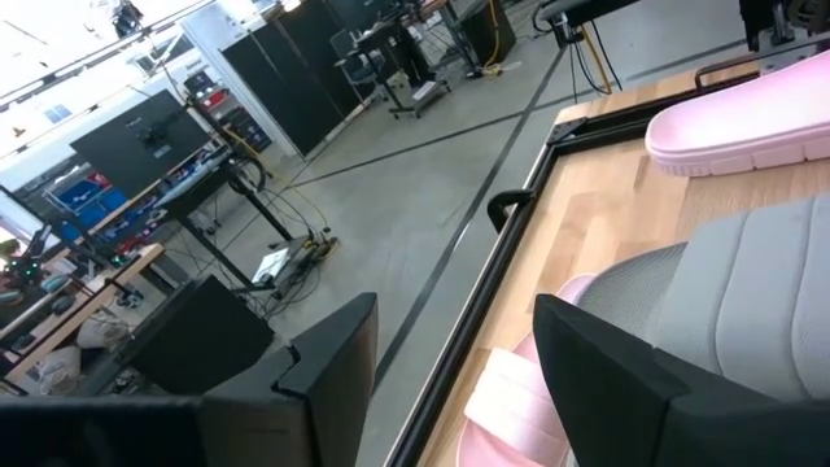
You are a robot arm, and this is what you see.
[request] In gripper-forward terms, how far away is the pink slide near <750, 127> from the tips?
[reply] Approx. 21.9 centimeters.
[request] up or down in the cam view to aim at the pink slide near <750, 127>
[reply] Up.
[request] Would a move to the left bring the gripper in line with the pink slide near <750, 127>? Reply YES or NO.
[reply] NO.
